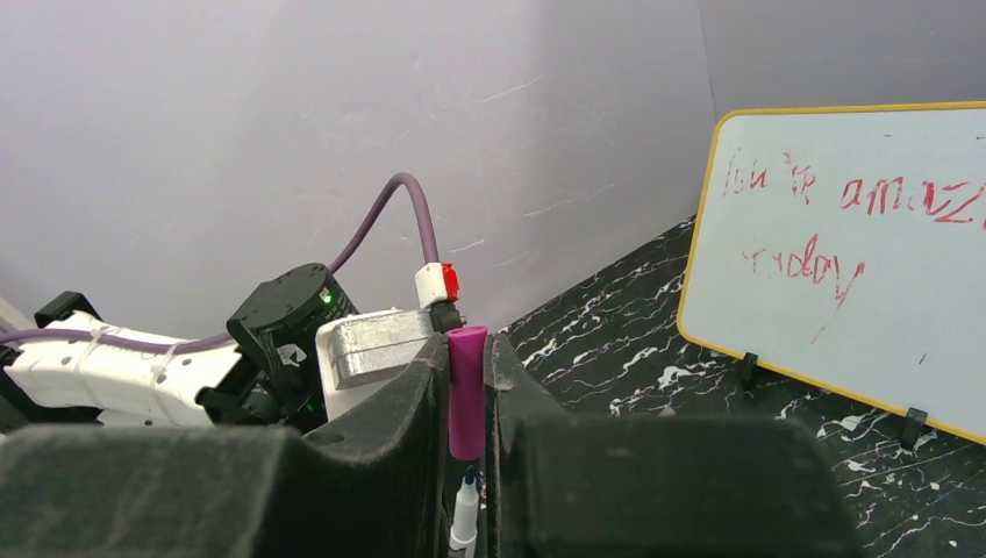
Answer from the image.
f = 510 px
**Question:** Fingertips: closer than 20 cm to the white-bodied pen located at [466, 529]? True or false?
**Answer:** true

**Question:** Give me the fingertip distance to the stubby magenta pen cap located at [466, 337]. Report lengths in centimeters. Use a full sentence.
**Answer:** The stubby magenta pen cap located at [466, 337] lies roughly 1.1 cm from the fingertips.

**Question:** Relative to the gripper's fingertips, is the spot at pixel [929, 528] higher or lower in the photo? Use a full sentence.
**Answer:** The spot at pixel [929, 528] is lower in the photo.

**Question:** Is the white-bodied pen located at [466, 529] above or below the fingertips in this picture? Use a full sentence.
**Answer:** The white-bodied pen located at [466, 529] appears below the fingertips in the picture.

